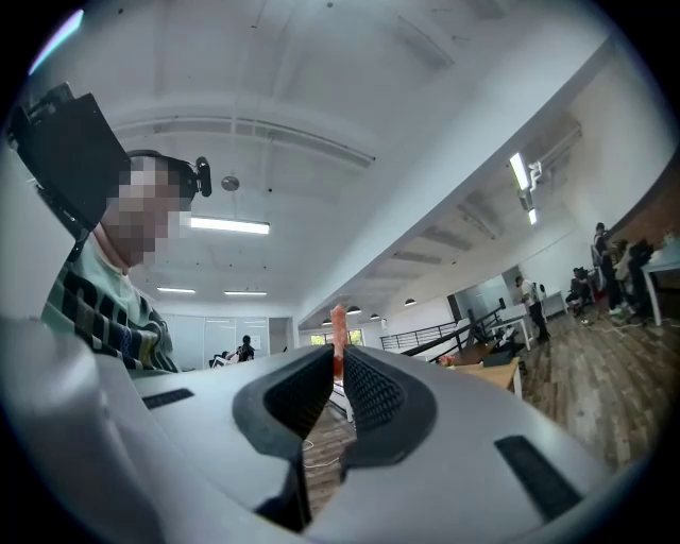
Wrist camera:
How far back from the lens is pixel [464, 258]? around 5.86 metres
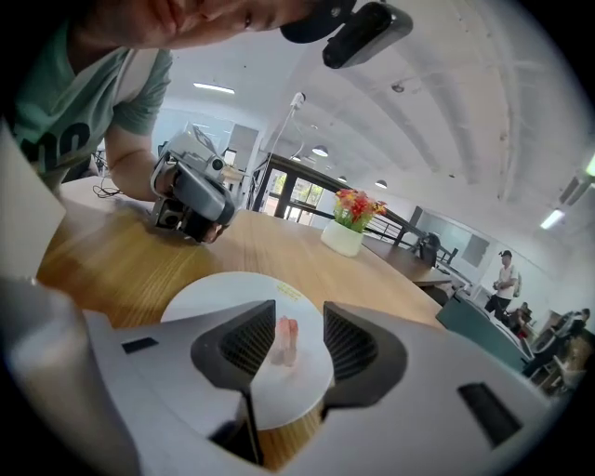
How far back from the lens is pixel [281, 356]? around 0.10 metres
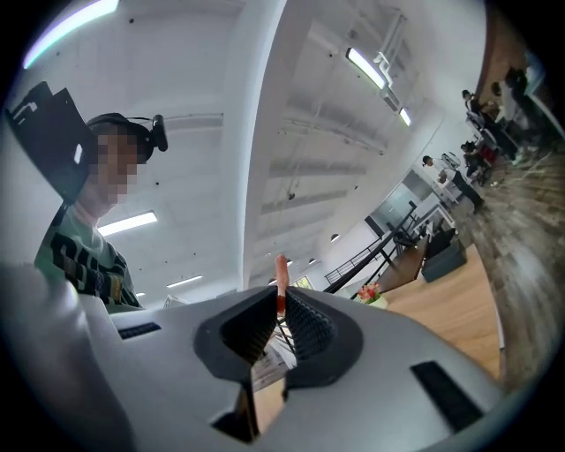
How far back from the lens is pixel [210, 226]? around 3.54 metres
